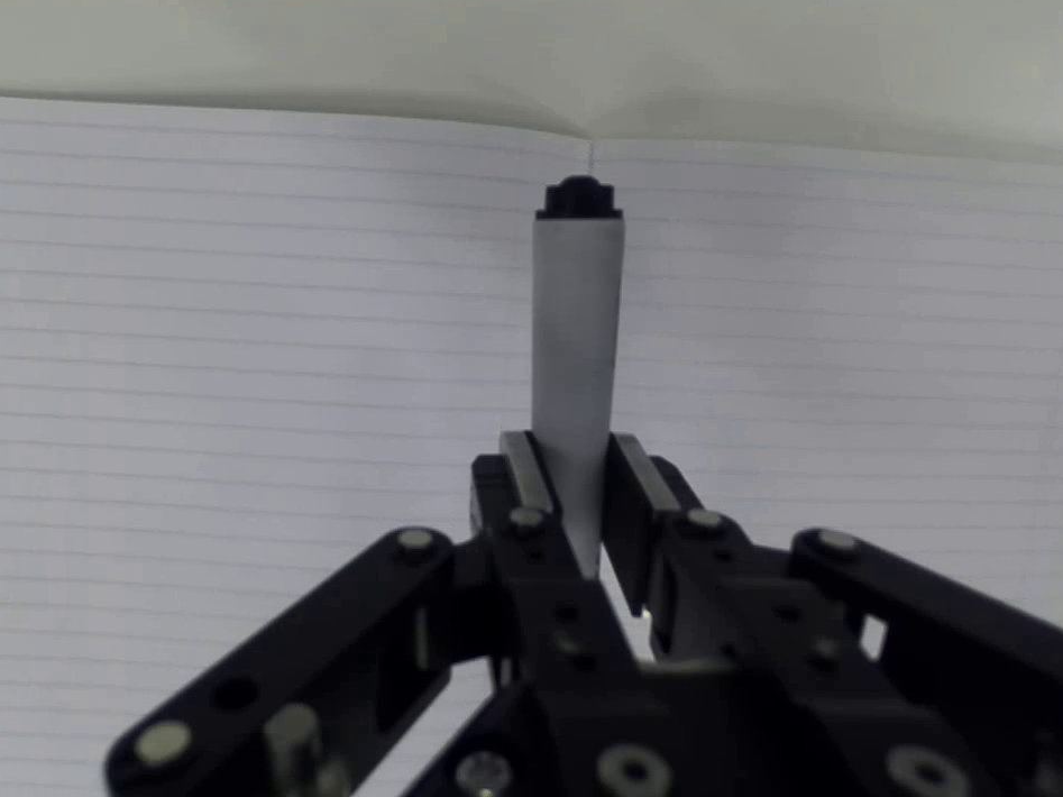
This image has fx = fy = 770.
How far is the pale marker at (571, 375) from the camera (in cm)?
14.8
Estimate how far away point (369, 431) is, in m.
0.225
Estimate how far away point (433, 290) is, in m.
0.221
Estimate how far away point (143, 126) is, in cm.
21.1
